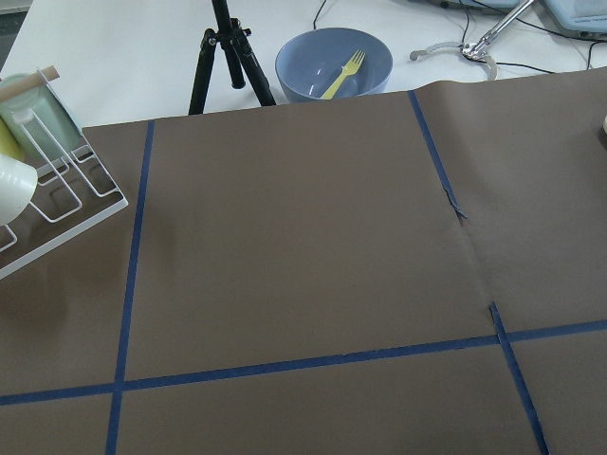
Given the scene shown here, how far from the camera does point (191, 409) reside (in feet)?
1.432

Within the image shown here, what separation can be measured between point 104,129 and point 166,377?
40.2 centimetres

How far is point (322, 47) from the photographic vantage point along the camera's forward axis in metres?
0.797

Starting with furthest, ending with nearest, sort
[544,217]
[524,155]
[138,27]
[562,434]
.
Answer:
[138,27], [524,155], [544,217], [562,434]

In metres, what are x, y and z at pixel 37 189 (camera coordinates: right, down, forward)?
(-0.364, -0.056, 0.601)

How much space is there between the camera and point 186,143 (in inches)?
25.16

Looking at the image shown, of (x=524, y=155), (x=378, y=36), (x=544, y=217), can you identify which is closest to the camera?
(x=544, y=217)

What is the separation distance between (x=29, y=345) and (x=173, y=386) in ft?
0.567

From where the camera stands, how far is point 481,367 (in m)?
0.444

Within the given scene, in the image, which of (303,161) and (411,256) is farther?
(303,161)

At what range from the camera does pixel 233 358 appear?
462 millimetres

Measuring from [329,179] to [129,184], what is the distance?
27.3 centimetres

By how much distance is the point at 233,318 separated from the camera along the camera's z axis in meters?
0.487

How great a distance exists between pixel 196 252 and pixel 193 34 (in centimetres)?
63.8

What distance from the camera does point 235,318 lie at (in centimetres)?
48.7

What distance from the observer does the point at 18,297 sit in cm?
51.5

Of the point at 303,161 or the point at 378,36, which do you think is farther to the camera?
the point at 378,36

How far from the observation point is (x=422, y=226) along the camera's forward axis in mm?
541

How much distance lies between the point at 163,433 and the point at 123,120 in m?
0.600

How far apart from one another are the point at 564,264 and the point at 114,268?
0.525m

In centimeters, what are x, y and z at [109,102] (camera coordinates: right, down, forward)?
(-37.7, -24.7, 85.5)

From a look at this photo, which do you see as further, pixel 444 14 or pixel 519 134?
pixel 444 14

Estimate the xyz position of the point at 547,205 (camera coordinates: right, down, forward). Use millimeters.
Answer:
(303, -31, 548)
